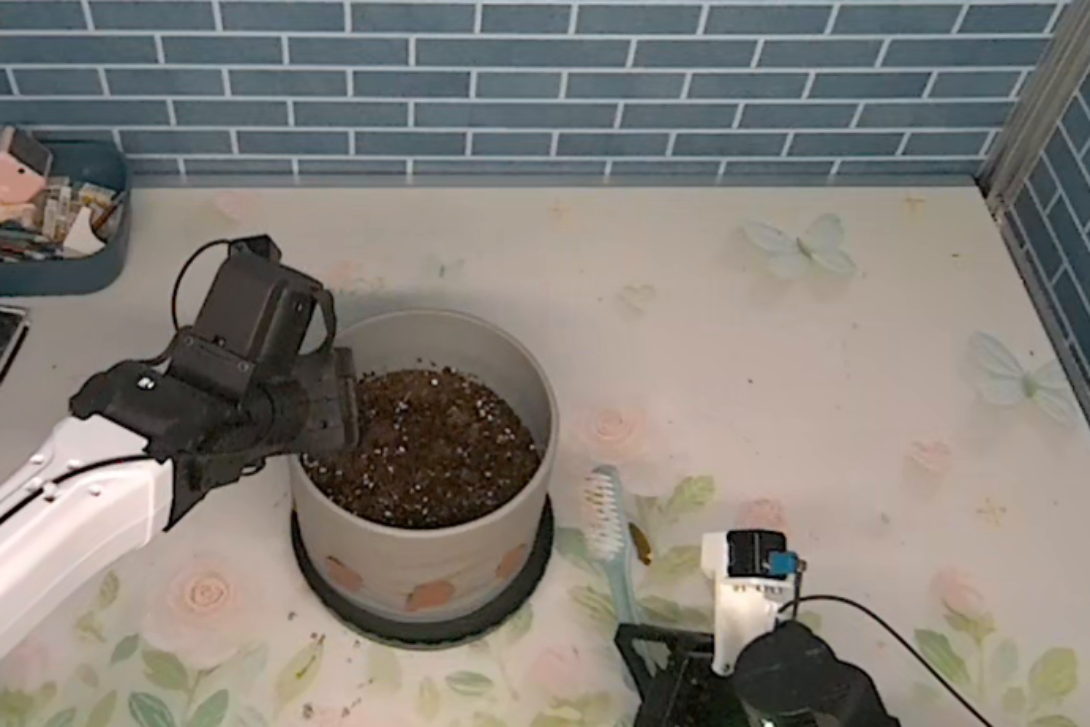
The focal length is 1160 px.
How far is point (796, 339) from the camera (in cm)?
114.5
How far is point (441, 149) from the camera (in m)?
1.247
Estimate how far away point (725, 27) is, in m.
1.120
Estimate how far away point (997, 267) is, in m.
1.188
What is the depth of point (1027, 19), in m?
1.119
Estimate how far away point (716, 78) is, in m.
1.167
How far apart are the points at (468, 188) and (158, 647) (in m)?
0.587
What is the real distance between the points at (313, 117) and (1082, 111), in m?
0.762
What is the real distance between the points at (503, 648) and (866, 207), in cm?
63.2
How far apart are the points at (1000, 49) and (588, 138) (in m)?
0.408
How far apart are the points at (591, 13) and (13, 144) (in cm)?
56.9
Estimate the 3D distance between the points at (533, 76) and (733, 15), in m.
0.200
